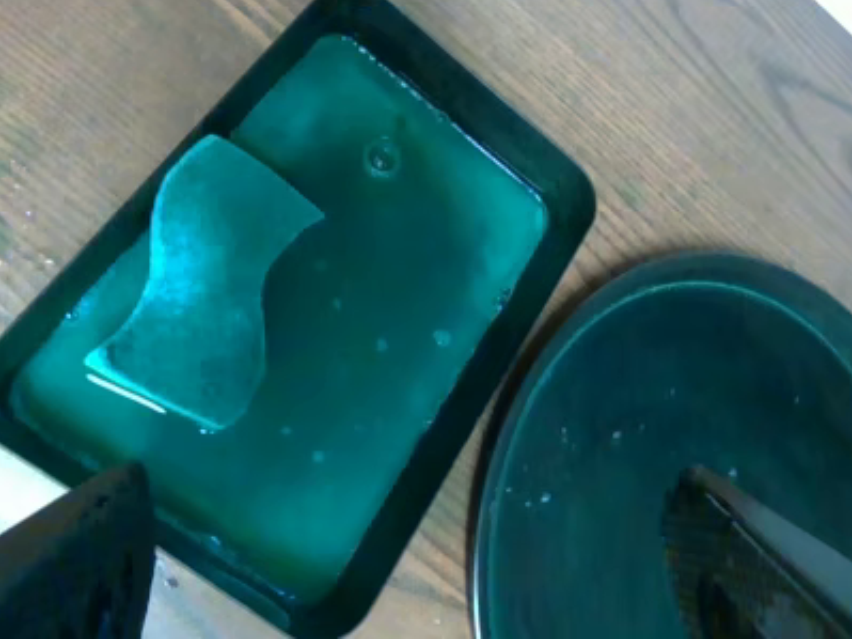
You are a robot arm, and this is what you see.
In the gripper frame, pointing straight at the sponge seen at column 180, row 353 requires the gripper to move down.
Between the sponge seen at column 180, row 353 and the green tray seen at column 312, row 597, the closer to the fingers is the sponge.
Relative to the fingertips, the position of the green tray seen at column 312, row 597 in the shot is lower.
